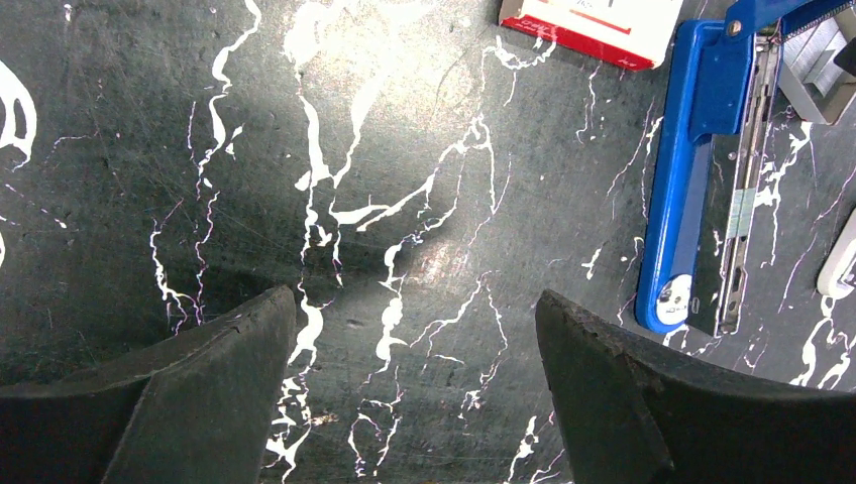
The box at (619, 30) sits 12.6 cm from the gripper's fingertips.
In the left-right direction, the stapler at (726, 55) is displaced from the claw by 12.7 cm to the right.
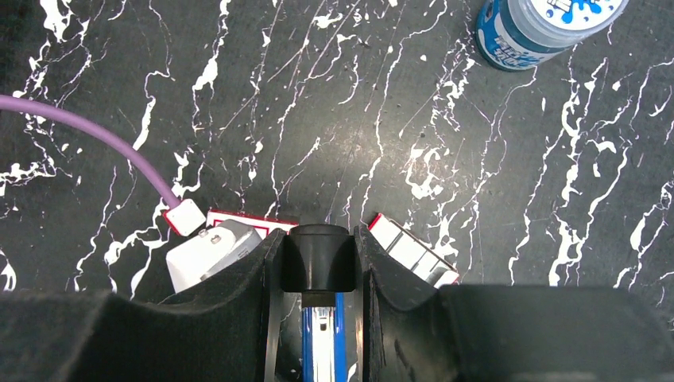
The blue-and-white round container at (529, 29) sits 18.3 cm from the gripper's fingertips.
